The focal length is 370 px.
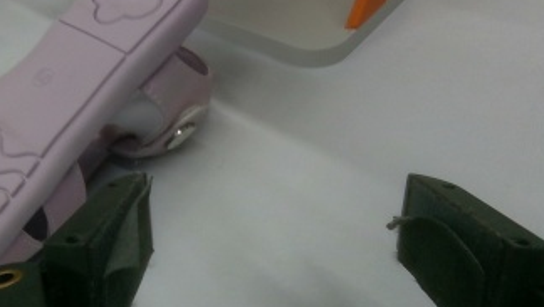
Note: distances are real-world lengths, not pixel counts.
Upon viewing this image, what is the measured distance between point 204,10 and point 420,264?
12.7cm

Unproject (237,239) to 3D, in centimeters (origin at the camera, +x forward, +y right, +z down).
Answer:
(15.1, -1.5, 3.6)

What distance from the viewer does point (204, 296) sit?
0.136 meters

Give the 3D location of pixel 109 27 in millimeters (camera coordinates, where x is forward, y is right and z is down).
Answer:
(141, -64, -50)

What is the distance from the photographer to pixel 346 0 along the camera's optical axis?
24.9cm

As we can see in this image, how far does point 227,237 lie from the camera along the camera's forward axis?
5.98 inches

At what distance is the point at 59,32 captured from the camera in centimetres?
14.4

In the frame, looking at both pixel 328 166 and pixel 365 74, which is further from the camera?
pixel 365 74

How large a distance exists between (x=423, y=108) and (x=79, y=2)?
171 mm

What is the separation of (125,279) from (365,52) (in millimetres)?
194

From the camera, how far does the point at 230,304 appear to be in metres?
0.134

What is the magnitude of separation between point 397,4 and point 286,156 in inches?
5.78

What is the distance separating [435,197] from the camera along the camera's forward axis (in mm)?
89

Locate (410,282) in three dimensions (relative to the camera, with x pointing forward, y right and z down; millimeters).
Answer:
(138, 51, 48)

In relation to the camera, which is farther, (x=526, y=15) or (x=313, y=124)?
(x=526, y=15)

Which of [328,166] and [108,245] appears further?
[328,166]

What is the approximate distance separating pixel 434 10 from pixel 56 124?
0.236 metres

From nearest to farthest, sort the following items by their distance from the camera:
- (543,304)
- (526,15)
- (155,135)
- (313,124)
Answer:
(543,304) → (155,135) → (313,124) → (526,15)

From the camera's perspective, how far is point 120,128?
176 mm

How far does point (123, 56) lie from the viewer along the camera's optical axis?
13.6 centimetres

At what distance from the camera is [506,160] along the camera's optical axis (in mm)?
172

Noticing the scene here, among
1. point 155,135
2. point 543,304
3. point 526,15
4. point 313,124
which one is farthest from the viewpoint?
point 526,15

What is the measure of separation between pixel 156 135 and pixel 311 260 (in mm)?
87
